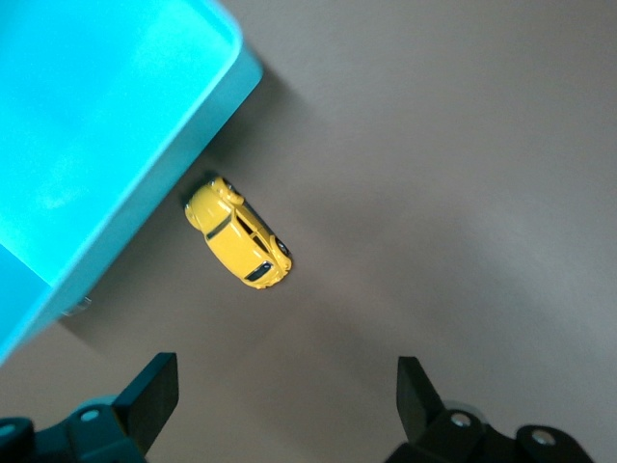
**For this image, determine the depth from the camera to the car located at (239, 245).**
Looks like 31.1cm.

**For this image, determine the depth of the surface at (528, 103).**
Looks like 28.9cm.

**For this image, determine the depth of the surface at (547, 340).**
Looks like 33.8cm.

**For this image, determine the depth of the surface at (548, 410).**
Looks like 35.6cm.

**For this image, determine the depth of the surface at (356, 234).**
Looks like 33.1cm.

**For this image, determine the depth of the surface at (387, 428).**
Looks like 37.9cm.

